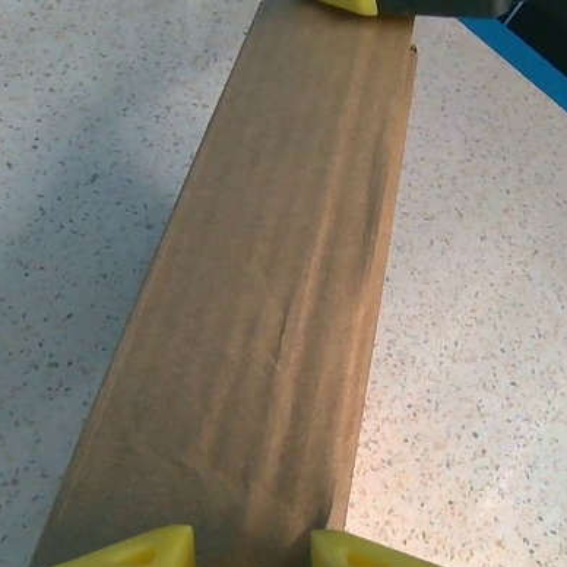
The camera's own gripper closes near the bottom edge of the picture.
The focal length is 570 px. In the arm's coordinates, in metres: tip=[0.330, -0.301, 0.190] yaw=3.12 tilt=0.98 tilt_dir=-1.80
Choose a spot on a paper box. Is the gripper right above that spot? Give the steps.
Paper box: pixel (272, 323)
Going straight down, the gripper lands at: (236, 564)
Gap right in the picture ≈ 0.008 m
Gap up in the picture ≈ 0.050 m
Picture right, in the arm's axes = (cos(yaw), sin(yaw)) = (cos(3.12), sin(3.12)) = (-1.000, 0.022)
Picture up, in the arm's axes = (-sin(yaw), cos(yaw)) = (-0.022, -1.000)
Move = gap right · picture right + gap up · picture up = 0.008 · (-1.000, 0.022) + 0.050 · (-0.022, -1.000) = (-0.009, -0.050) m
Goal = tip + move = (0.330, -0.301) + (-0.009, -0.050) = (0.321, -0.351) m
Length of the move = √((-0.009)² + (-0.050)²) = 0.051 m
Lined up (within 0.02 m)? 0.051 ≥ 0.02, so no
